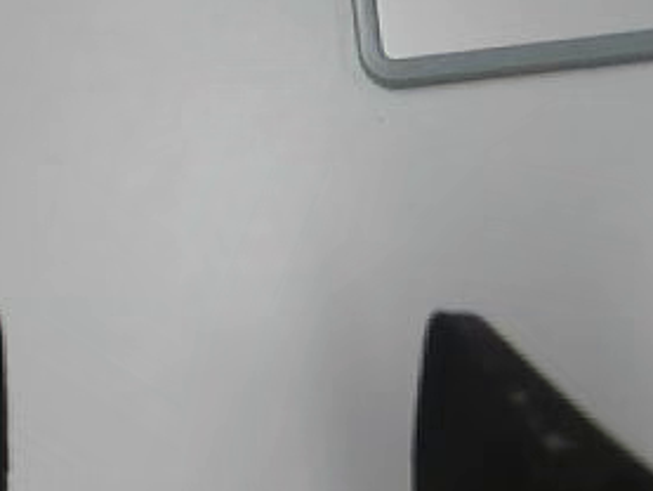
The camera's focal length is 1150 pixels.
### In the actual world, the point at (15, 213) is how far from the point at (512, 298)?
16.7 cm

### Distance of the point at (15, 213) from the lens?
39.0 cm

### How far away does the point at (368, 374) sit from the point where this was shot?
38.5 cm

### What's the camera depth reading for the point at (345, 480)?
38.4 cm

